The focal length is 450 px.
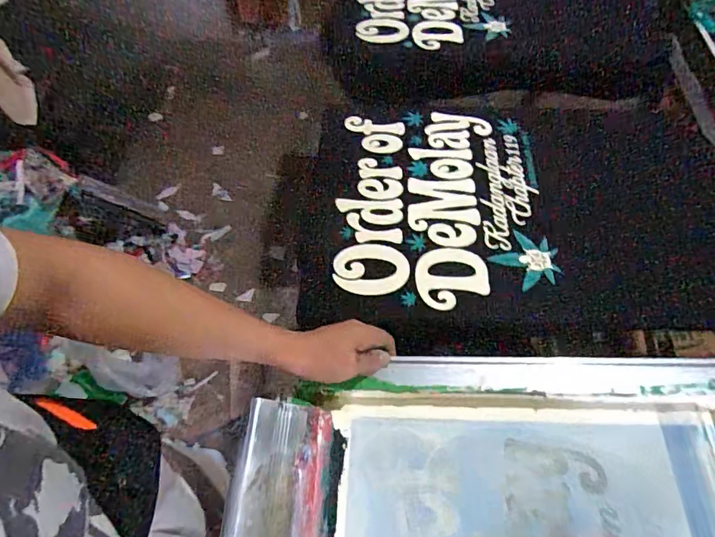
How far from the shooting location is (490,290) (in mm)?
615

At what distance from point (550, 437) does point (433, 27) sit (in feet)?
2.732

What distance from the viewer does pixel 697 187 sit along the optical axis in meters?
0.666

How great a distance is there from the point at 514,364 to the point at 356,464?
0.684 ft

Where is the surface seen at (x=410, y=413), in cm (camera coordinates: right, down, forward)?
(6.2, 16.4, 52.4)

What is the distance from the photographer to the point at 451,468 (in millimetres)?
492

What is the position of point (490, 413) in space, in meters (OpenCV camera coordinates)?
(0.151, 0.161, 0.511)

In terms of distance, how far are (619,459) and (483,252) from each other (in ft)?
0.976

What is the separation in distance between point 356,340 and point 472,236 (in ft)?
0.852

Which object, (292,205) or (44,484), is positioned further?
(292,205)

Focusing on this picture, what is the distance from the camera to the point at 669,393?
47.9 cm

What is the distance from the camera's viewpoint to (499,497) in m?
0.472

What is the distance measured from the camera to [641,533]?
0.441 metres

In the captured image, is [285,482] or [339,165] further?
[339,165]

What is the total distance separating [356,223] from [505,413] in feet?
1.079

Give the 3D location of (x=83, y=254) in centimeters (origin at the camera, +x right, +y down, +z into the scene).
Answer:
(-23.7, -1.4, 40.8)

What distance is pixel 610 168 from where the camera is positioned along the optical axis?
2.266ft

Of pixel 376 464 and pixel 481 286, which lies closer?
pixel 376 464

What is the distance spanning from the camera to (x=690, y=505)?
44.6 cm

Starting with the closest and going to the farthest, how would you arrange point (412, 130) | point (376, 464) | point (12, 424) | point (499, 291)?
point (12, 424)
point (376, 464)
point (499, 291)
point (412, 130)

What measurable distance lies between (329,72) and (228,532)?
65.6 centimetres

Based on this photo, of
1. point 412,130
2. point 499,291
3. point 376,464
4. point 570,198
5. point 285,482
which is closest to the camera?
point 285,482

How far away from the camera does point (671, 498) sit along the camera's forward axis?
449 mm
